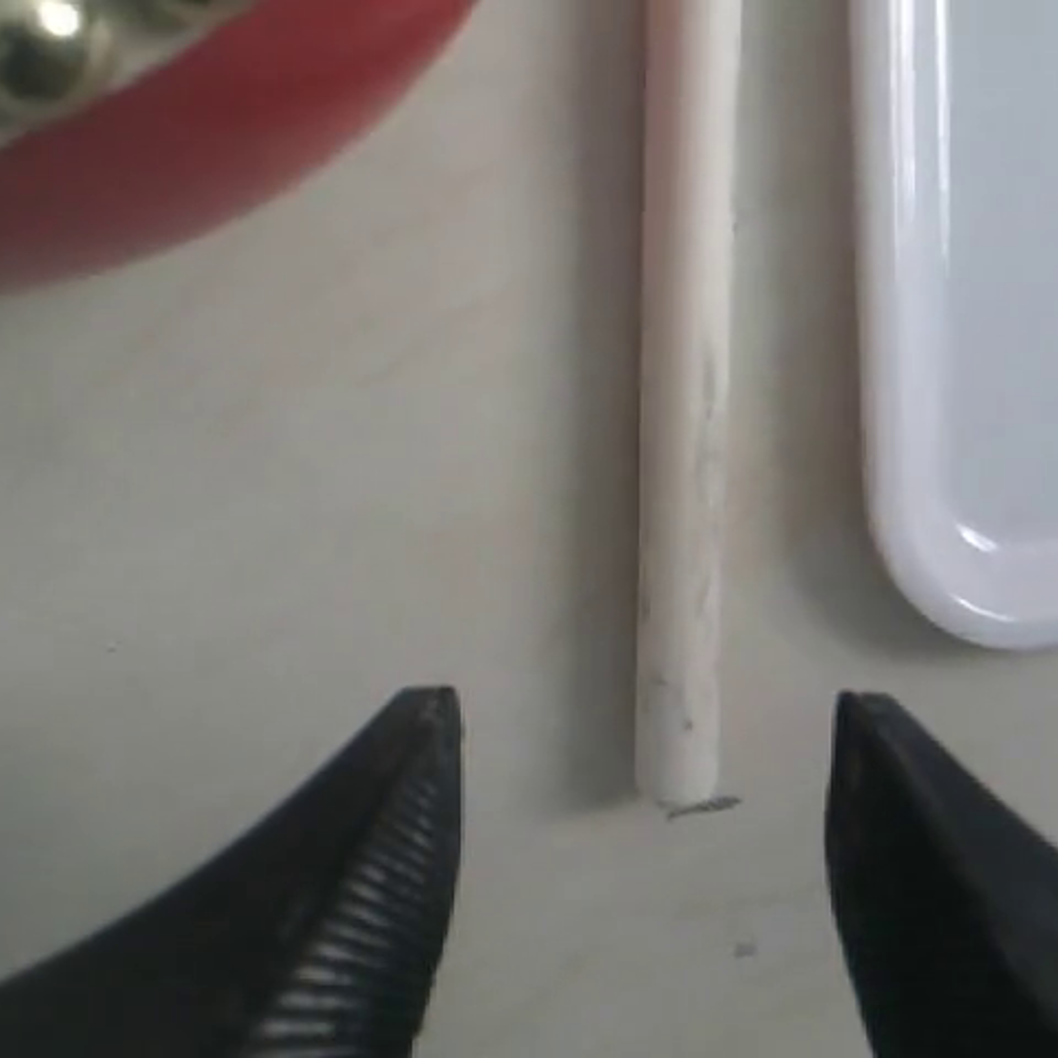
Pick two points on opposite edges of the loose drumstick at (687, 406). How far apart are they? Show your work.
Actual span: about 1.4 cm
Edges: (639, 406), (727, 406)
Span in the image = 727 - 639 = 88 px
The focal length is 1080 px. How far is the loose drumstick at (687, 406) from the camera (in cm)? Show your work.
Distance from the camera = focal length * actual span / span in the image = 1080 * 1.4 / 88 = 17.2 cm
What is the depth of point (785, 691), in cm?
19.4
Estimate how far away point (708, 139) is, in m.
0.167
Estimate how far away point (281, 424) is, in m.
0.170
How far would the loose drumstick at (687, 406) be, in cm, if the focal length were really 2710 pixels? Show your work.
Distance from the camera = focal length * actual span / span in the image = 2710 * 1.4 / 88 = 43.1 cm
